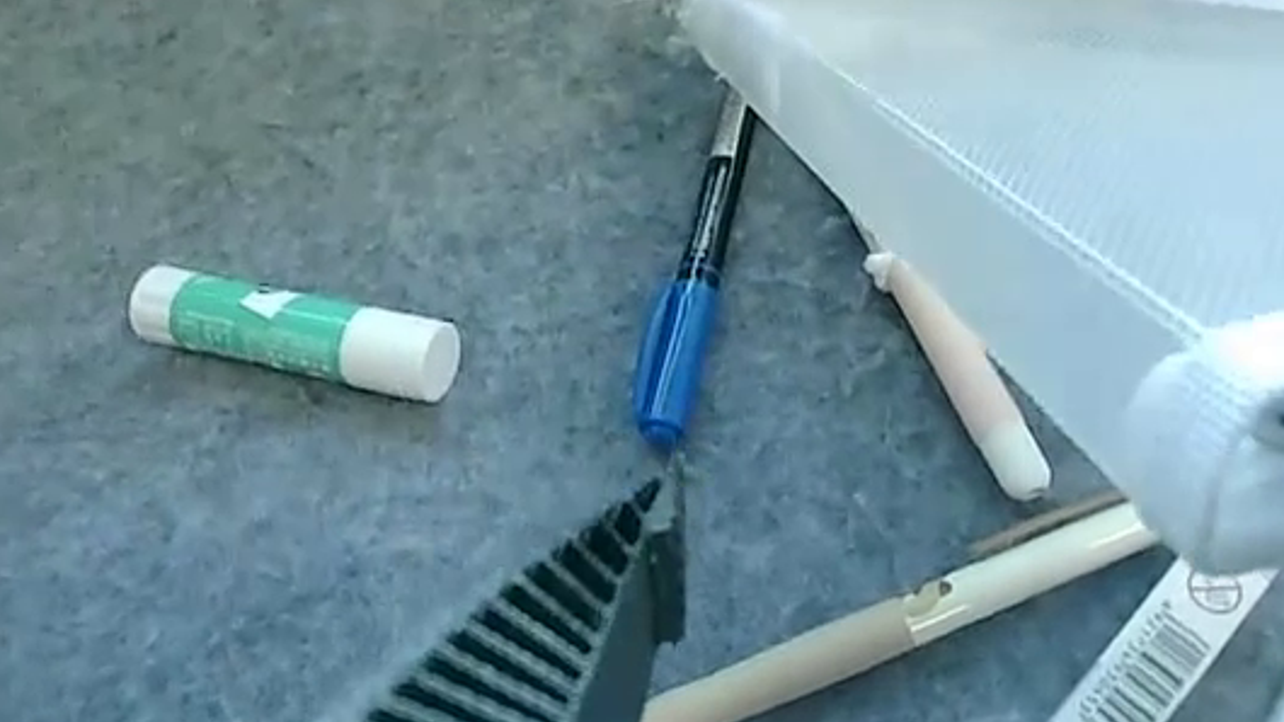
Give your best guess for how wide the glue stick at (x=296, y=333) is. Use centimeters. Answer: I'd say 2.0 cm.
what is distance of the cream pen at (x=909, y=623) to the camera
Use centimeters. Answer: Its depth is about 22.5 cm.
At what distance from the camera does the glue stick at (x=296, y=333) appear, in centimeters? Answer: Close to 27.3 cm.
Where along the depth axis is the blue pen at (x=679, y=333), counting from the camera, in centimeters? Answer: I'd say 26.7 cm.
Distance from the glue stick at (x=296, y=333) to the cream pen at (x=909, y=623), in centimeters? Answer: About 16.2 cm, straight-line.
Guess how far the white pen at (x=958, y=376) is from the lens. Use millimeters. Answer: I'd estimate 255 mm.
